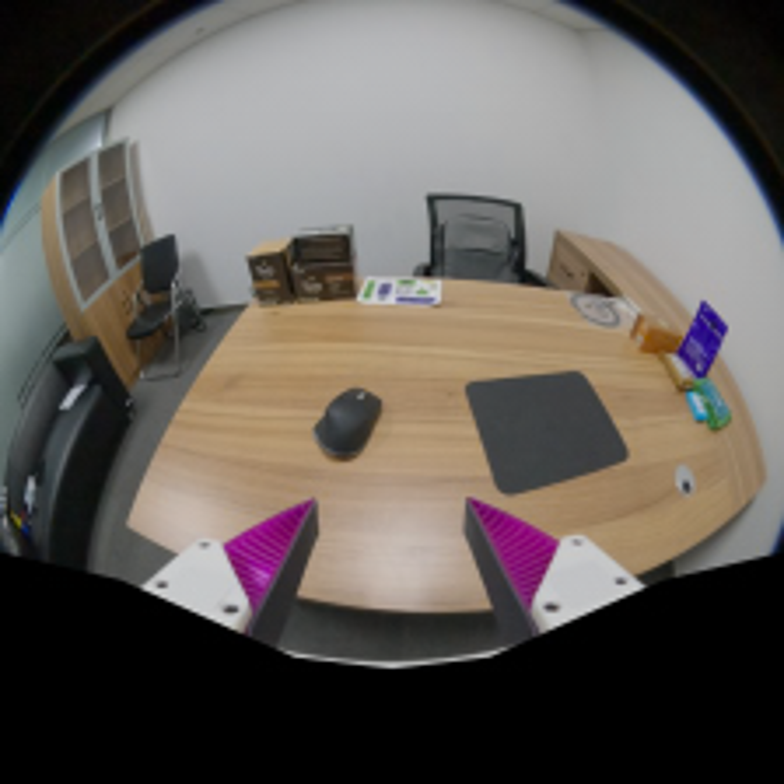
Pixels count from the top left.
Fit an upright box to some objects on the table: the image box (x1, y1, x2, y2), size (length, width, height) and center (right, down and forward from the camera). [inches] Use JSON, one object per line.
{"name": "black computer mouse", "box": [315, 388, 382, 458], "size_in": [4.1, 2.8, 1.9], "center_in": [-2.2, 1.8, 16.7]}

